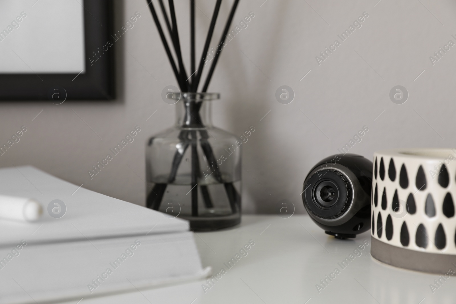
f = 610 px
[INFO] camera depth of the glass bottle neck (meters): 0.459
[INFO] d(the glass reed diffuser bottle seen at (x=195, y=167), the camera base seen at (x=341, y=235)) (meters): 0.115
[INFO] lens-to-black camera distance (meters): 0.402
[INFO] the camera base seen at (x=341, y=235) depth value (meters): 0.420
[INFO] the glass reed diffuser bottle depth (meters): 0.449
